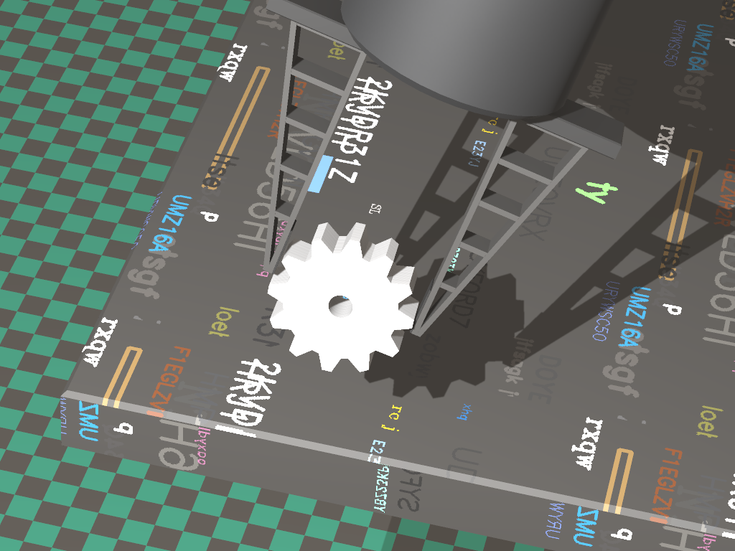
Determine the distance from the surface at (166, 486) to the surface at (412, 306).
Around 55.6 in, point to point.
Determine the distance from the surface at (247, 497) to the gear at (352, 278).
Around 55.6 in, point to point.
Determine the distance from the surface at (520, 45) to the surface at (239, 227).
Around 11.2 in, point to point.
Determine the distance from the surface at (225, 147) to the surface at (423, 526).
Around 47.0 in, point to point.
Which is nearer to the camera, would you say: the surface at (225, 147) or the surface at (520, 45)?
I'd say the surface at (520, 45).
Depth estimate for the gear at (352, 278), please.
Roughly 36.0 in.
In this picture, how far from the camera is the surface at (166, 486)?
91.1 in from the camera.
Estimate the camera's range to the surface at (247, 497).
91.0 in from the camera.
